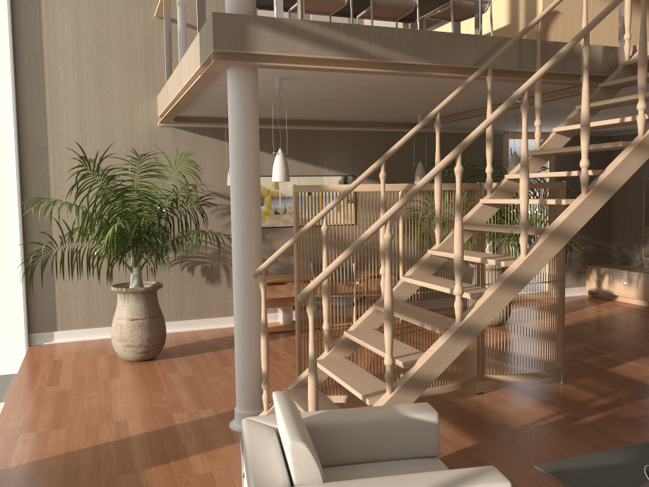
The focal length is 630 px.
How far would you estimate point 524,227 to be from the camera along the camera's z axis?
3.46 metres

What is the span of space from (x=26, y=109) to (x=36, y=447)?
400 cm

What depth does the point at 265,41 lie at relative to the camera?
3.96 meters

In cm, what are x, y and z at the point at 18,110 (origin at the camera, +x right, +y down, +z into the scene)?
(-322, -140, 661)

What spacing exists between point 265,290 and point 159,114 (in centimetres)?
378

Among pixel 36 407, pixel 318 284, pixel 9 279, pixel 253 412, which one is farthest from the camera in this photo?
pixel 9 279

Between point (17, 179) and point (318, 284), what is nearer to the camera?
point (318, 284)

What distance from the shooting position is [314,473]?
2.20 metres

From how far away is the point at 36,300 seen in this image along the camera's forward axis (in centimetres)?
679

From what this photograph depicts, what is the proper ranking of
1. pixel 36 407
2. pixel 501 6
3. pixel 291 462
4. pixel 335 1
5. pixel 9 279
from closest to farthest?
1. pixel 291 462
2. pixel 36 407
3. pixel 335 1
4. pixel 9 279
5. pixel 501 6

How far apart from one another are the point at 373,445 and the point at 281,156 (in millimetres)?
2677

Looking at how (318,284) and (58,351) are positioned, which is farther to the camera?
(58,351)

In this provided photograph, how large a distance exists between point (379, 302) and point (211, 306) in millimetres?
3700

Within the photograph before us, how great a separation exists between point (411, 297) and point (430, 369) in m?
5.12

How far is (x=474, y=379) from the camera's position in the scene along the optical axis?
4.82 m

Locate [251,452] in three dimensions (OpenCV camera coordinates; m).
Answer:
(-0.29, 0.82, 2.46)

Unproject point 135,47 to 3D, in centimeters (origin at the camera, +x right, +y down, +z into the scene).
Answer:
(-210, -217, 697)

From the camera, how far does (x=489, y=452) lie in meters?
3.80

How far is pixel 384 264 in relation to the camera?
13.8 feet

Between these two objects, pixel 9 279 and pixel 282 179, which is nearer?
pixel 282 179

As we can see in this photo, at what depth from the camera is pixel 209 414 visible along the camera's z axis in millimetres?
4543

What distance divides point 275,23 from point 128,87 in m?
3.55

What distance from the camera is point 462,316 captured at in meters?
3.41
